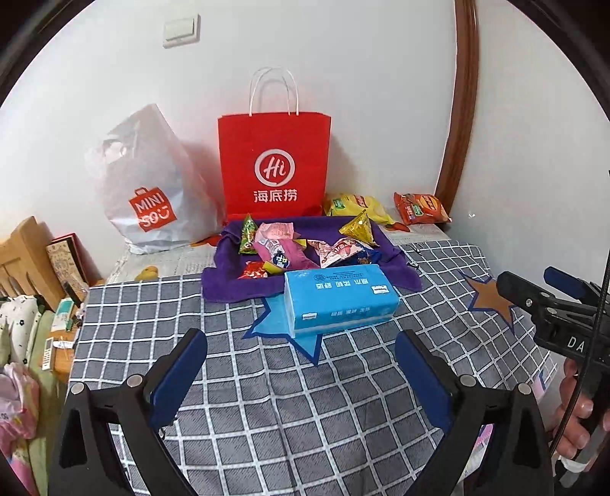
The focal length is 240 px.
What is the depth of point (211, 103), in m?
0.42
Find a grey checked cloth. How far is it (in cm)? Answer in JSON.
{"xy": [265, 422], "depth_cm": 21.9}
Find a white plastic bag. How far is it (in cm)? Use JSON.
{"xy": [151, 190], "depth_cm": 37.6}
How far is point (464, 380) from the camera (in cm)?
6.2
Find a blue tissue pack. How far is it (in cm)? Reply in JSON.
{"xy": [333, 298], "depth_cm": 31.0}
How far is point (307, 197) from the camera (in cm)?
51.6
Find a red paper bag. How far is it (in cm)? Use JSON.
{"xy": [274, 157], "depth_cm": 44.8}
